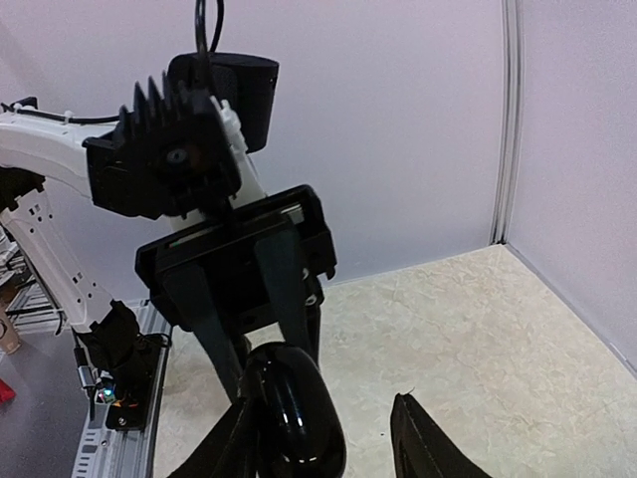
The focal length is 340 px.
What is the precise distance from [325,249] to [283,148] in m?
0.408

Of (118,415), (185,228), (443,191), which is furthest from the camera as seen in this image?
(443,191)

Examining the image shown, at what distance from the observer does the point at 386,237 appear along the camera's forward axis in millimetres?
680

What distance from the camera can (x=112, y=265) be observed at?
0.617m

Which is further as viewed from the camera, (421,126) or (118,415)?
(421,126)

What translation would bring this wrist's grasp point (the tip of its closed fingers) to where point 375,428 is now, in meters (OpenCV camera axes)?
(0.069, 0.189, 0.287)

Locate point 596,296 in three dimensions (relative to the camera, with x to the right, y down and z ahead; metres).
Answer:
(0.476, 0.101, 0.444)

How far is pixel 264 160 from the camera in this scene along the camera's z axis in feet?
1.837

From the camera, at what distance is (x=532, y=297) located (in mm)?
528

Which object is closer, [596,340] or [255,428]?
[255,428]

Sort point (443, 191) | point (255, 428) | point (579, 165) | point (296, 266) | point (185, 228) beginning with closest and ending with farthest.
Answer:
point (255, 428) < point (296, 266) < point (185, 228) < point (579, 165) < point (443, 191)

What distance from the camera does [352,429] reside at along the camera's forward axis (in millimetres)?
383

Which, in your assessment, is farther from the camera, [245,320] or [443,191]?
[443,191]

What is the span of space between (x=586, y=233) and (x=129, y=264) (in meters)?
0.865

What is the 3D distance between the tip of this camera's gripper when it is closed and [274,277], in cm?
6.3

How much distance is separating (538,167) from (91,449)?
2.962ft

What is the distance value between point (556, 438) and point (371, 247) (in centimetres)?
48.8

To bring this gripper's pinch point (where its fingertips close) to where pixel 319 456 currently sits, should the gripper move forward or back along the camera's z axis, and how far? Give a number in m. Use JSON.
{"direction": "back", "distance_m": 0.020}

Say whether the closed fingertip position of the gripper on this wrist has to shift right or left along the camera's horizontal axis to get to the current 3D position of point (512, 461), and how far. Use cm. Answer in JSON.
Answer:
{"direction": "right", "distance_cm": 22.8}

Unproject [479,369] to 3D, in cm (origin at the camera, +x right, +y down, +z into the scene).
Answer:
(23.0, 19.1, 42.9)

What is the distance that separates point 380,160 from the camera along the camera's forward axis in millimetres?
599

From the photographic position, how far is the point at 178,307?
5.36 inches

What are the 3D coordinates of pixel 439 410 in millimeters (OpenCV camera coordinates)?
(156, 226, 387)

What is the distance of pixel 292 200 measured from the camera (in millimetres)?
174

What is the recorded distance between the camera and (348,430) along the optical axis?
15.08 inches

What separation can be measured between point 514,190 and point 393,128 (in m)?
0.312

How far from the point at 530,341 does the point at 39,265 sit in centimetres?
70.4
